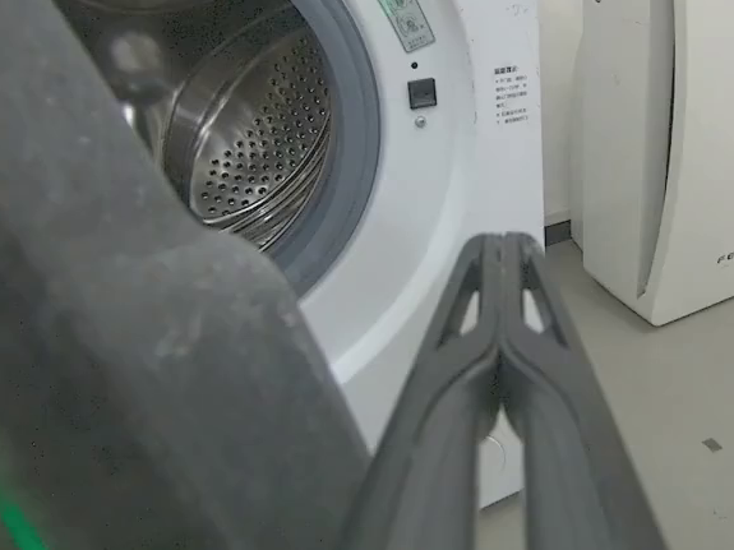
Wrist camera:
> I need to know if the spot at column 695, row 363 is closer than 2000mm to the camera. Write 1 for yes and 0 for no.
1
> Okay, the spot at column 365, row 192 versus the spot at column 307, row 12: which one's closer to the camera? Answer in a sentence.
Between the spot at column 365, row 192 and the spot at column 307, row 12, the one that comes first in depth is the spot at column 307, row 12.
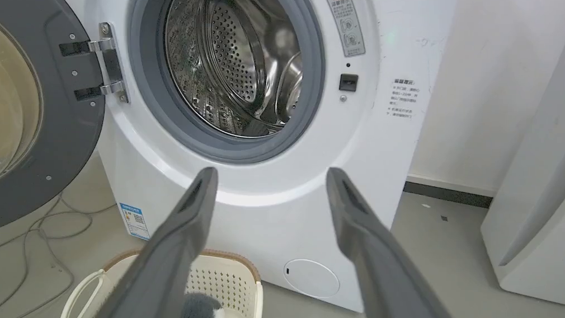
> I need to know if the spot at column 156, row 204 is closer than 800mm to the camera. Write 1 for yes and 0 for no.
1
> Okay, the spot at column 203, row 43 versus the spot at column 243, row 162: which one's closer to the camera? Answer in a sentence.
Between the spot at column 203, row 43 and the spot at column 243, row 162, the one that comes first in depth is the spot at column 243, row 162.
